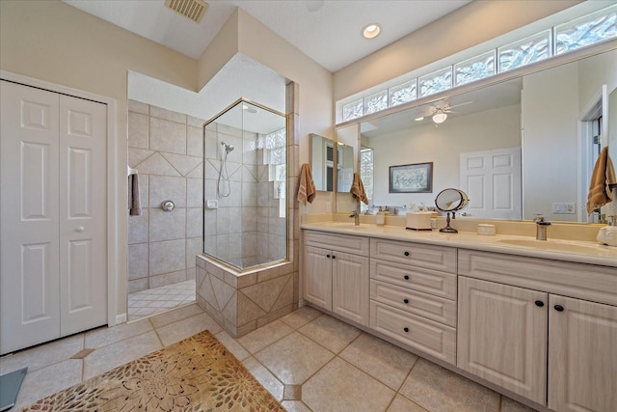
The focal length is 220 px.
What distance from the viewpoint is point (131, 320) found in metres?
2.09

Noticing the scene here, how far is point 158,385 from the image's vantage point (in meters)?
1.35

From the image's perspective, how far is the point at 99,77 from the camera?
1947 mm

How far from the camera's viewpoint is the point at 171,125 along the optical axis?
2992mm

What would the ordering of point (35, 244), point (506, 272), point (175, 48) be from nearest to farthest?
point (506, 272), point (35, 244), point (175, 48)

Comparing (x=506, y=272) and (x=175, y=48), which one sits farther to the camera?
(x=175, y=48)

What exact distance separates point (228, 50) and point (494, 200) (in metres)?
2.64

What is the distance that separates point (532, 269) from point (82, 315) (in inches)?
129

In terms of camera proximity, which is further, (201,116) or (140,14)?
(201,116)

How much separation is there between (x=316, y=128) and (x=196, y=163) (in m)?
1.92

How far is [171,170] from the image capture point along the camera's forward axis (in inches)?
119

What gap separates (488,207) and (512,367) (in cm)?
110

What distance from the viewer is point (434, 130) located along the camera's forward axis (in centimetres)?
205

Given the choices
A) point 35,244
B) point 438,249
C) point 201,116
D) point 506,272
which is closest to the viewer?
point 506,272

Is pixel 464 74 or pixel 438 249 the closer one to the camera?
pixel 438 249

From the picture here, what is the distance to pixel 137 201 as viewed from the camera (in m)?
2.23

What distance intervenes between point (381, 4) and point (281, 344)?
2956mm

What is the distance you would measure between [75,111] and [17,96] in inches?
11.7

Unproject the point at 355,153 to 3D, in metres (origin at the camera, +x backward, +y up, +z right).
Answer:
(-2.62, 0.63, 0.57)

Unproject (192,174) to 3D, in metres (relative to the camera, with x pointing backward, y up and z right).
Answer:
(-3.22, 0.47, -1.72)

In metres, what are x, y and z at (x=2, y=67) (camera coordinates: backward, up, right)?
(-1.58, 1.01, -2.23)

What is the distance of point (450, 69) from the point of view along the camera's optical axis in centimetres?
201

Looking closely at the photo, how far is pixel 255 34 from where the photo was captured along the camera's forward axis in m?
1.98
